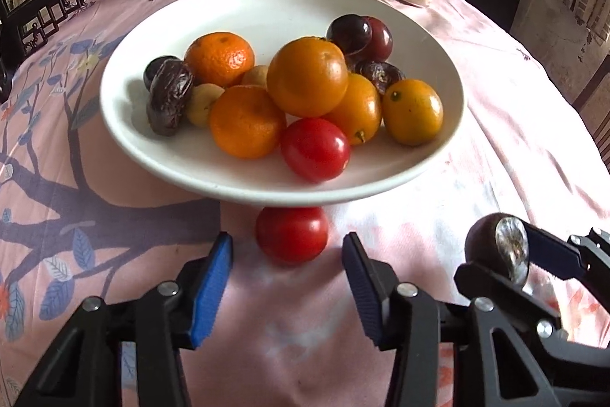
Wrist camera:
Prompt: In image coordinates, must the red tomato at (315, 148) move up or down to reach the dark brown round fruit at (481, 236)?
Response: down

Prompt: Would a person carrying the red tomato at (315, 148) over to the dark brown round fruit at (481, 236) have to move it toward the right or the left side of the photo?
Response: right

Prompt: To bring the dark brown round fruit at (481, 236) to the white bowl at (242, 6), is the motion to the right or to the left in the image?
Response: left

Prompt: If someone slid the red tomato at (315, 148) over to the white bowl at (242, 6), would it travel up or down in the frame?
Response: up

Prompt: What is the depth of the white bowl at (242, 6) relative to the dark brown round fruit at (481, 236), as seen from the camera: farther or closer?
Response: farther

